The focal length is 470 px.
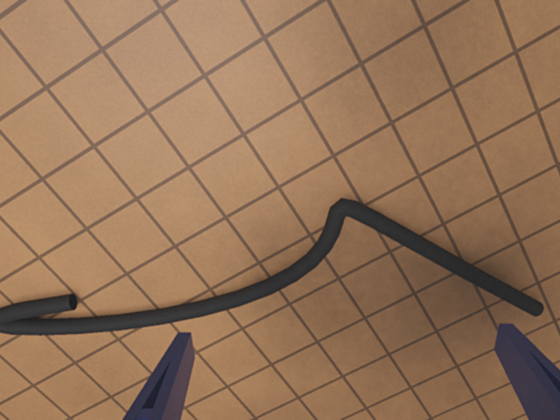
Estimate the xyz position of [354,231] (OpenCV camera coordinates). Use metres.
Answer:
(0.025, 0.007, 0.154)

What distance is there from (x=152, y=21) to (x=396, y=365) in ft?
0.47

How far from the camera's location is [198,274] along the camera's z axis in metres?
0.16

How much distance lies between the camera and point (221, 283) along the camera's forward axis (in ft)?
0.53

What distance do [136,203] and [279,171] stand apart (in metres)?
0.05

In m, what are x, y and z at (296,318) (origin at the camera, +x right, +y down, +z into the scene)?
(0.006, 0.039, 0.168)

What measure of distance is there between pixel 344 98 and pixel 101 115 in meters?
0.07

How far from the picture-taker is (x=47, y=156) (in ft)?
0.47

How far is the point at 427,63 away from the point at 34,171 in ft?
0.39

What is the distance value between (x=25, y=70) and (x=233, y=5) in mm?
60

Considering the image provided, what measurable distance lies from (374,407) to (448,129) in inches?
4.46

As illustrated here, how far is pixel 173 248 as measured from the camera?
0.513 feet

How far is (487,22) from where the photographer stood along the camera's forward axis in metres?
0.13

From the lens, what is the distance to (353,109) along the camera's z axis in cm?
13.8

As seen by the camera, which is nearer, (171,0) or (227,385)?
(171,0)

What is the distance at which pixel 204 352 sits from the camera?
17.4 centimetres

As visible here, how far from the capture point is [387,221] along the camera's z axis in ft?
0.48

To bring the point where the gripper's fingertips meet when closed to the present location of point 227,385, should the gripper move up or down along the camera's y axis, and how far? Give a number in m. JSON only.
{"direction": "down", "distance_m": 0.036}

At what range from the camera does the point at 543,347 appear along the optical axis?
0.17 metres

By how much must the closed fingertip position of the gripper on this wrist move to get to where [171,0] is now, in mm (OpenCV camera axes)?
(-44, -85, 17)

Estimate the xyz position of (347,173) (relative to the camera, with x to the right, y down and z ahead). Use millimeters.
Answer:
(21, -11, 146)
